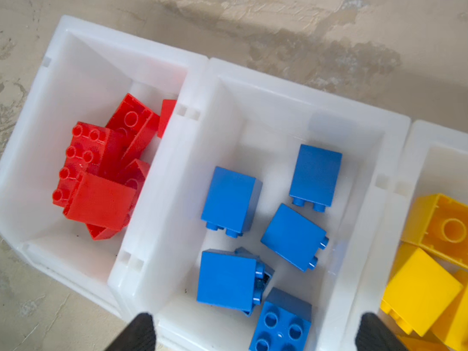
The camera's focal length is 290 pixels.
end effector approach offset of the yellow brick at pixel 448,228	7.9 centimeters
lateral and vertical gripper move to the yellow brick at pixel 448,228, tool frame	right by 11.9 centimeters, down by 2.3 centimeters
